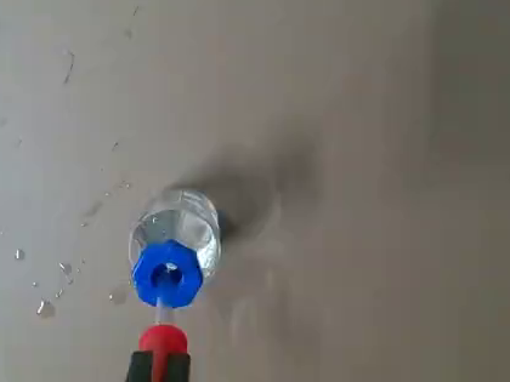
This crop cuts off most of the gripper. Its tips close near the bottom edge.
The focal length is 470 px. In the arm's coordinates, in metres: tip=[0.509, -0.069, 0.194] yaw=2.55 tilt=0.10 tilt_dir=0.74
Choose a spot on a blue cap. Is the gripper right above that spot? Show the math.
Blue cap: pixel (166, 271)
Where the gripper would land: (176, 282)
Error right in the image ≈ -0.005 m
Error up in the image ≈ 0.004 m
Image right, in the arm's axes = (cos(yaw), sin(yaw)) = (cos(2.55), sin(2.55)) = (-0.830, 0.558)
Image up, in the arm's axes = (-sin(yaw), cos(yaw)) = (-0.558, -0.830)
Move = error right × image right + error up × image up = -0.005 × (-0.830, 0.558) + 0.004 × (-0.558, -0.830) = (0.002, -0.006) m
New position = tip + move = (0.509, -0.069) + (0.002, -0.006) = (0.511, -0.075) m
Distance to move = √(0.002² + (-0.006)²) = 0.006 m
Lined up (within 0.02 m)? 0.006 < 0.02, so yes
